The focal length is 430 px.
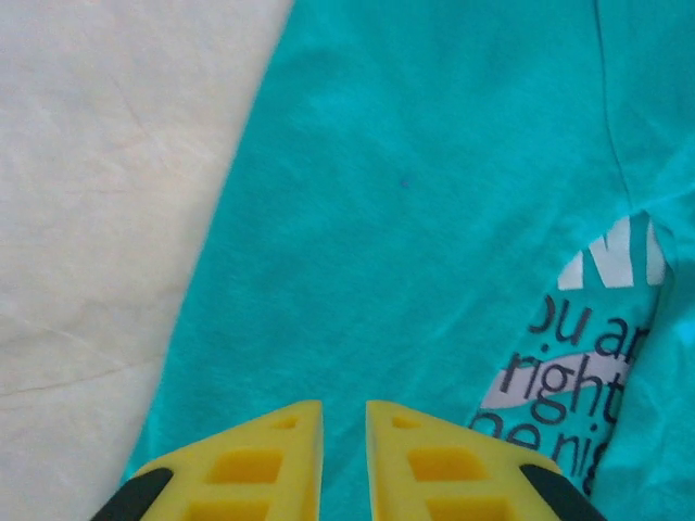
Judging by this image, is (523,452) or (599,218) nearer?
(523,452)

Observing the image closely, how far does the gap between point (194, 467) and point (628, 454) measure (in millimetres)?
144

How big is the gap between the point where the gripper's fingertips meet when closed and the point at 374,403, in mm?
10

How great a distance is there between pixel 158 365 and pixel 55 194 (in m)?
0.049

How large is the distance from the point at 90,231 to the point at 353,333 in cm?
7.1

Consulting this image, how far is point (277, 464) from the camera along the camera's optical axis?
0.070m

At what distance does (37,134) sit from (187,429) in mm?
81

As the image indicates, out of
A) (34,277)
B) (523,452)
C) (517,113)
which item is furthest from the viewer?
(517,113)

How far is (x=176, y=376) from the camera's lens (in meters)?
0.110

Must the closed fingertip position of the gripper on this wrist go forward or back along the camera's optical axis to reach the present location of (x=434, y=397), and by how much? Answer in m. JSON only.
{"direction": "forward", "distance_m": 0.029}

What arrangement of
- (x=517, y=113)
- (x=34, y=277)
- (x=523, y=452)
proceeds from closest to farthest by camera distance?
(x=523, y=452) → (x=34, y=277) → (x=517, y=113)

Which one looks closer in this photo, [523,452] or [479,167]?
[523,452]

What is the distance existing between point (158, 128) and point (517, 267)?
0.106 m

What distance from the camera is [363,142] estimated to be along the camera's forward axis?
11.3 centimetres

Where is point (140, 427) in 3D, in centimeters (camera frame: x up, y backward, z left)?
(-4.3, -11.0, 5.2)

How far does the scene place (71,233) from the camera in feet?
0.339

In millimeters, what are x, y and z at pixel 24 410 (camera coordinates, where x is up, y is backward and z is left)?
(-37, -104, 78)

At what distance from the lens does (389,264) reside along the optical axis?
11.7 cm

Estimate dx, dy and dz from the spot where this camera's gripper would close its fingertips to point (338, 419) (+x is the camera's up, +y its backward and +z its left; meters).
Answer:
(-0.008, -0.024, 0.002)

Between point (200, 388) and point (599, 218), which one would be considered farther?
point (599, 218)

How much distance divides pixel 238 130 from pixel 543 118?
0.088 meters

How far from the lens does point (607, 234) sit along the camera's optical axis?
0.442 ft

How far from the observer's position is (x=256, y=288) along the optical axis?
0.110 m

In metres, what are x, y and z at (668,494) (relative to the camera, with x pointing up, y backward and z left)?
(-0.079, -0.144, -0.111)

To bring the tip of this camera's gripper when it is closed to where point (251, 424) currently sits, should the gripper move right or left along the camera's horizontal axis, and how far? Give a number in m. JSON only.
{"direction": "left", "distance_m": 0.017}

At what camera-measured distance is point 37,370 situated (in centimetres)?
10.4

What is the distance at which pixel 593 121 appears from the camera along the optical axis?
12.9 centimetres
